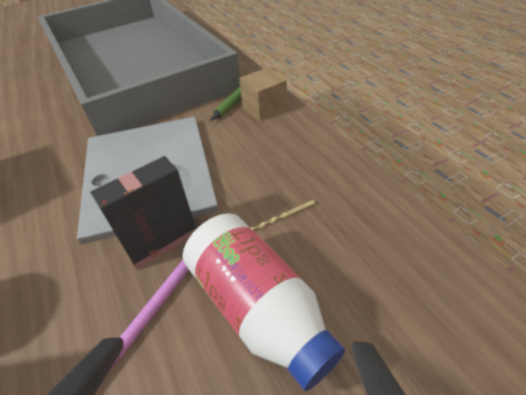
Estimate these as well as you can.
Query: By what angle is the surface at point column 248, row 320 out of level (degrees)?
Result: 50
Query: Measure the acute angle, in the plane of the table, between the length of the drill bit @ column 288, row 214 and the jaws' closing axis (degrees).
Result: 29
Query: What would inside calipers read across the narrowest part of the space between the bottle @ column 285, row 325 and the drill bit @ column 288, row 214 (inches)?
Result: 0.6
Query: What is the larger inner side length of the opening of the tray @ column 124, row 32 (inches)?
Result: 10.8
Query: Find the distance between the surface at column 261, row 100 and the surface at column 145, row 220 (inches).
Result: 7.4
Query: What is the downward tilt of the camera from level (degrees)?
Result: 47
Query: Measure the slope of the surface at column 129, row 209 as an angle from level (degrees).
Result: 90
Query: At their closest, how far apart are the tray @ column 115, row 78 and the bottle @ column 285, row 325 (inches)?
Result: 7.9
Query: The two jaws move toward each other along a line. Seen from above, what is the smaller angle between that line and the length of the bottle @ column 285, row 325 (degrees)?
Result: 51
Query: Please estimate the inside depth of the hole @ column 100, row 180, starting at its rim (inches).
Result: 0.2
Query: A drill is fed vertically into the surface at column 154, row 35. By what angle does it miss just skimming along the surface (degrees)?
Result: 90
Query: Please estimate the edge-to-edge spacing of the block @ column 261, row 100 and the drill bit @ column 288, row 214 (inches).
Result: 5.1
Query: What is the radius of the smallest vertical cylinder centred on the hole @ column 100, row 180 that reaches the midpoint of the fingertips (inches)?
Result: 9.2
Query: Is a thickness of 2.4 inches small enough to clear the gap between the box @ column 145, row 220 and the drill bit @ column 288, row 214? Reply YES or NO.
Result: NO
